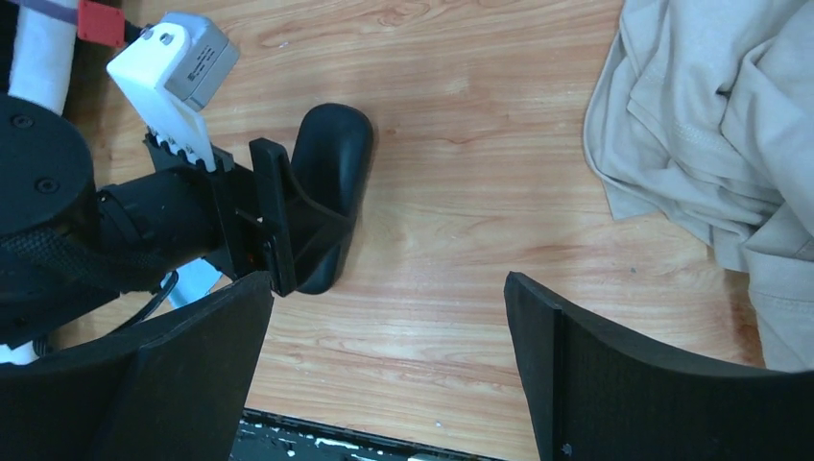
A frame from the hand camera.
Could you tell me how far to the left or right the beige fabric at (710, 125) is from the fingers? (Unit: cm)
The side offset from the fingertips to the beige fabric at (710, 125) works out to 18.7 centimetres to the right.
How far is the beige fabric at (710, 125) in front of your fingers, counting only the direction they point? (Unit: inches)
The forward offset of the beige fabric at (710, 125) from the gripper's fingertips along the gripper's pointing direction is 4.8 inches.
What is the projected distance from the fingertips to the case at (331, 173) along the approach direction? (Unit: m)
Counting only the direction the gripper points, the case at (331, 173) is ahead of the jaw tips by 0.173 metres.
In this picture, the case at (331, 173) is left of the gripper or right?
In this image, the case at (331, 173) sits on the gripper's left.
